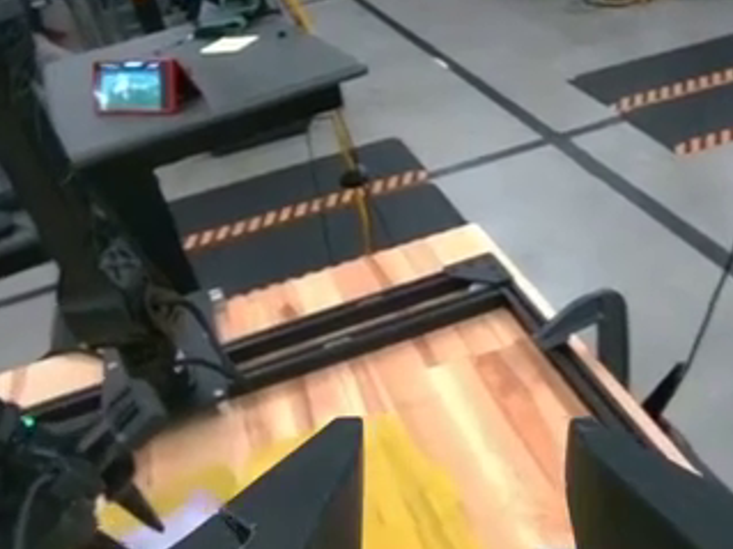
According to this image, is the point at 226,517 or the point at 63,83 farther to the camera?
the point at 63,83

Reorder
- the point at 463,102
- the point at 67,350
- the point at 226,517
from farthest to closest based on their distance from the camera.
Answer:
1. the point at 463,102
2. the point at 67,350
3. the point at 226,517

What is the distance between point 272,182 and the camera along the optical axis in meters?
3.120

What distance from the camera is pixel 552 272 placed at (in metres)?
2.272

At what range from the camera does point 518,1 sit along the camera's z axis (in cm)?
476.0

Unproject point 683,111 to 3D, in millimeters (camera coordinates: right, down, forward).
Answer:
(1300, -665, 3017)

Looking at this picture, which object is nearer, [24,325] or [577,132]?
[24,325]

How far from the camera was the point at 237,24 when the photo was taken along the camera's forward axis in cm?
146.4

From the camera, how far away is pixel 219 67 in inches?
50.76

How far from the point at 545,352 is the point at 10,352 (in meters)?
2.269

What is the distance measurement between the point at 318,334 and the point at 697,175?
7.118 ft

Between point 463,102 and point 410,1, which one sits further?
point 410,1

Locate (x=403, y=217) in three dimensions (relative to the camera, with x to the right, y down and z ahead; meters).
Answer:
(0.139, -0.206, 2.738)

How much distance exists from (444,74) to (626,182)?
1537 mm

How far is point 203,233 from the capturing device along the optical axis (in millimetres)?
2851

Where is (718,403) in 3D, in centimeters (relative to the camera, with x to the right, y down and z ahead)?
(82.4, 30.1, 168.5)

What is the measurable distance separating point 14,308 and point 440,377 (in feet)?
8.053

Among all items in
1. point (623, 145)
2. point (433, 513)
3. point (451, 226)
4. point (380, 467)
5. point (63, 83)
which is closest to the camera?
point (433, 513)

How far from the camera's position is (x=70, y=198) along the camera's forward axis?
2.034 feet

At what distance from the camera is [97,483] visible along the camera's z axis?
1.577ft

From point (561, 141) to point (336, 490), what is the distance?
307.4cm

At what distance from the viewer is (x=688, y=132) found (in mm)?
2854

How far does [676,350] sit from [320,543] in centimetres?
196.9
